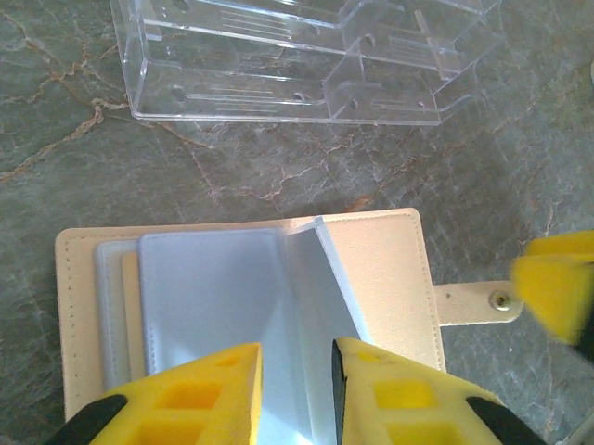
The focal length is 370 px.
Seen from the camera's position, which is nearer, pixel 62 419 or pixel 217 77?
pixel 62 419

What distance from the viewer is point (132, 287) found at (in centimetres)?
12.1

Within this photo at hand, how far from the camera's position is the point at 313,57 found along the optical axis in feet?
0.65

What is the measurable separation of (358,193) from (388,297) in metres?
0.06

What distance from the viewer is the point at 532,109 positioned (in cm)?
33.3

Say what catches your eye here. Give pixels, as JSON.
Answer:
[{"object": "bluish clear sleeve", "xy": [209, 306]}]

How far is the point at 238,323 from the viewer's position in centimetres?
13.3

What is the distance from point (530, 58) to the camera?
0.35 m

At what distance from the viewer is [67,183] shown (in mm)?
125

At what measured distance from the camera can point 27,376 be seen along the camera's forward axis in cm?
11.0

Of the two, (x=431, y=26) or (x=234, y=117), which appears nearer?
(x=234, y=117)

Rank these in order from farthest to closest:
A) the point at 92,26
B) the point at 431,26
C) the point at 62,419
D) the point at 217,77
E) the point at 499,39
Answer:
the point at 499,39, the point at 431,26, the point at 217,77, the point at 92,26, the point at 62,419

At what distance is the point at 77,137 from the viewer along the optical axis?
0.13m

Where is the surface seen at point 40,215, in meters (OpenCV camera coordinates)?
(-0.083, -0.003, 0.119)

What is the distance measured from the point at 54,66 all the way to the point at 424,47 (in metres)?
0.21

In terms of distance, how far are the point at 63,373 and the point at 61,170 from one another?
2.64 inches

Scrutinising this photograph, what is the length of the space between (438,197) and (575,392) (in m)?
0.20

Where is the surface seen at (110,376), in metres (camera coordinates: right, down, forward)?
(-0.058, 0.049, 0.116)
